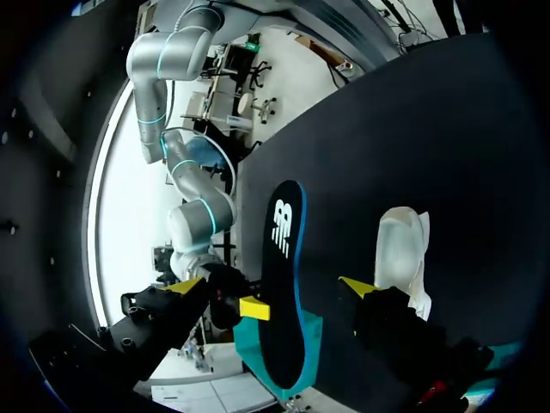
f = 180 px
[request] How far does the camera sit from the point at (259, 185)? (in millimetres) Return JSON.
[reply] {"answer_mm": 811}
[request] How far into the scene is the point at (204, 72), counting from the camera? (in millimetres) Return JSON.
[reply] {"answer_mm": 2405}
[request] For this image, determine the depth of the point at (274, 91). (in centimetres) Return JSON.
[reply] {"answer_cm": 229.6}
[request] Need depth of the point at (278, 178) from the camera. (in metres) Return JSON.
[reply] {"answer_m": 0.689}
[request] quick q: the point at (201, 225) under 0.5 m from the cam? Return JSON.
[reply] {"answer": true}
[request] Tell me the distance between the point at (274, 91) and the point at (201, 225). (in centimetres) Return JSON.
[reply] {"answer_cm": 263.5}
